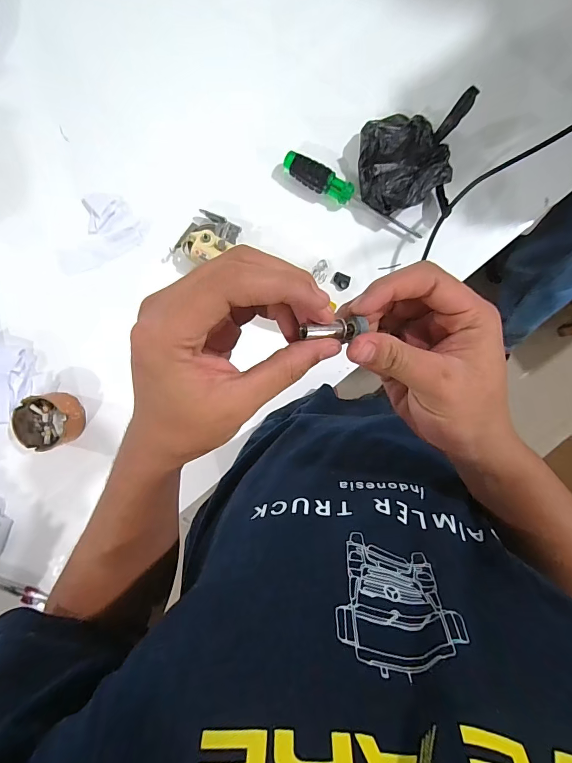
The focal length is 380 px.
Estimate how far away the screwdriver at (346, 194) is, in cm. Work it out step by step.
Opposite edges: (282, 166), (422, 236)
Actual span across the view ~ 22.6 cm
Apparent span = sqrt((422 - 282)**2 + (236 - 166)**2) = 157 px
Depth = focal length * actual span / apparent span = 380 * 22.6 / 157 = 54.7 cm
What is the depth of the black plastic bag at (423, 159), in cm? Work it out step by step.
Opposite edges: (360, 133), (479, 92)
Actual span across the view ~ 17.5 cm
Apparent span = sqrt((479 - 360)**2 + (133 - 92)**2) = 126 px
Depth = focal length * actual span / apparent span = 380 * 17.5 / 126 = 52.8 cm
